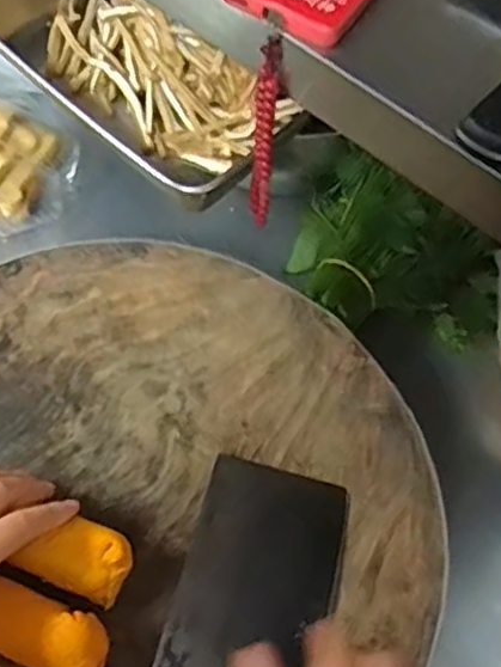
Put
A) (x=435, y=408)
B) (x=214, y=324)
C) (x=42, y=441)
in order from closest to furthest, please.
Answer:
(x=42, y=441)
(x=214, y=324)
(x=435, y=408)

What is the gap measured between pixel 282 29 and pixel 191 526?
1.038 ft

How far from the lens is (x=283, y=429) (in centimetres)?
54.8

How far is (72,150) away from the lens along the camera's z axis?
724 mm

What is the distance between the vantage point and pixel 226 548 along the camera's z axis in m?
0.502

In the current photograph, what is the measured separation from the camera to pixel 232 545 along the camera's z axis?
50.3 centimetres

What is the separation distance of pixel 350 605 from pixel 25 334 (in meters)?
0.317

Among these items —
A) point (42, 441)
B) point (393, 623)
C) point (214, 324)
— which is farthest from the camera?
point (214, 324)

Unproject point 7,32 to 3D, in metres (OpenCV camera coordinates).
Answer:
(-0.199, -0.243, 0.634)

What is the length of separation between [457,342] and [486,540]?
17.5 centimetres

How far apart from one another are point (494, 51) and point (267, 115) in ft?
0.440

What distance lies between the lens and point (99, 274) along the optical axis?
59.9 cm

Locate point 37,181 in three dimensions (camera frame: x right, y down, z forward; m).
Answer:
(-0.199, -0.140, 0.706)

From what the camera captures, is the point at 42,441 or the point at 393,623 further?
the point at 42,441

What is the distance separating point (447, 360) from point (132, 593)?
1.138ft

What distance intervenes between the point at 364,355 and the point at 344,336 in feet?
0.071

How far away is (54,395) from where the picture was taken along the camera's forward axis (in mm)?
552

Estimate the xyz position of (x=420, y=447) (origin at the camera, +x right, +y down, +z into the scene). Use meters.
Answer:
(0.124, 0.085, 0.544)

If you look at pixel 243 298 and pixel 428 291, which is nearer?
pixel 243 298

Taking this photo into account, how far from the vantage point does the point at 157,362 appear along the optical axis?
570 millimetres

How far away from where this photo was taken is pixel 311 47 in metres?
0.435

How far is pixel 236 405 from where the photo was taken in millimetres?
555

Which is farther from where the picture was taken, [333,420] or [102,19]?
[102,19]
